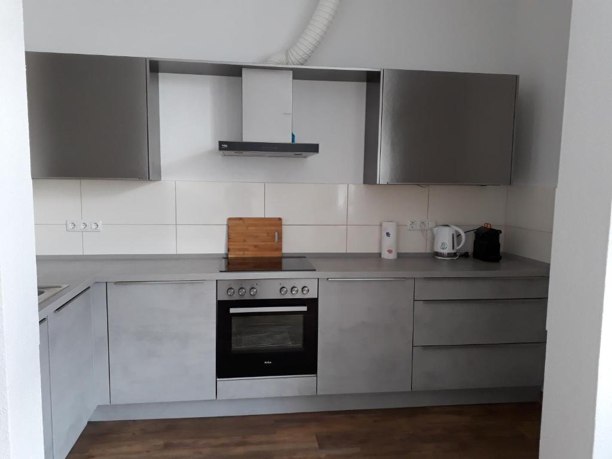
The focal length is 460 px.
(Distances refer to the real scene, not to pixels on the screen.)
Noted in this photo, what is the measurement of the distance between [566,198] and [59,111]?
253 centimetres

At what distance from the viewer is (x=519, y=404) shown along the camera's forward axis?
297cm

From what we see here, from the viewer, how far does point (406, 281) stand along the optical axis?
274cm

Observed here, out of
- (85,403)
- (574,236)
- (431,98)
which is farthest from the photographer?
(431,98)

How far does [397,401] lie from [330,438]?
0.58m

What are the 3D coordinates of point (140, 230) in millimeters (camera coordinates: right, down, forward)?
(-1076, 6, 3018)

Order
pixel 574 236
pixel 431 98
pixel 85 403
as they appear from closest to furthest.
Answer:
pixel 574 236 < pixel 85 403 < pixel 431 98

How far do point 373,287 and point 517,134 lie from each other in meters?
1.57

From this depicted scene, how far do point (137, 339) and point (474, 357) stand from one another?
199cm

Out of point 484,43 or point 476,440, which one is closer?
point 476,440

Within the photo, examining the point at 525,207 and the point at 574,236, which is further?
the point at 525,207

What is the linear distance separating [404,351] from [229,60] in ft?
6.99

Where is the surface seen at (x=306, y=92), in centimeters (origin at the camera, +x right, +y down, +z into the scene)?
(0, -91, 308)

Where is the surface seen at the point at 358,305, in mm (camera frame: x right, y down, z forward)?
(307, 444, 2721)

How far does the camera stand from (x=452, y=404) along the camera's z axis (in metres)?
2.95

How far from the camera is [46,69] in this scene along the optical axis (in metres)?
2.53

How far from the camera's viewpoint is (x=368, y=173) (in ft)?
10.0

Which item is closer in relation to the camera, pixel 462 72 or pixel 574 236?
pixel 574 236

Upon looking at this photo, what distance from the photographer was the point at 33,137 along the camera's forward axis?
256cm

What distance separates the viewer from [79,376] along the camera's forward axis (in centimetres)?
229

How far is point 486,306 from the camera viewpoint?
2.80 meters

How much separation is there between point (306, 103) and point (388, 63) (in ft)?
2.04

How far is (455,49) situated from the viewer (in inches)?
126
